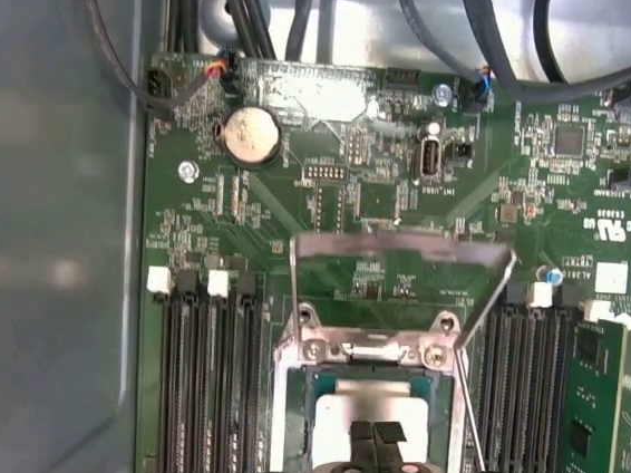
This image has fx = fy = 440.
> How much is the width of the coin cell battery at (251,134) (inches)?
0.9 inches
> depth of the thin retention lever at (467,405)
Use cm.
17.6 centimeters
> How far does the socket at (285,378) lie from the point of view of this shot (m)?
0.172 meters
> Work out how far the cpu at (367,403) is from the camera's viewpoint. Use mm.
163 millimeters
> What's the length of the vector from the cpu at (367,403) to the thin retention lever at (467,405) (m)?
0.043 meters
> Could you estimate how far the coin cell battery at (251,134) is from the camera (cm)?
16.3 centimeters
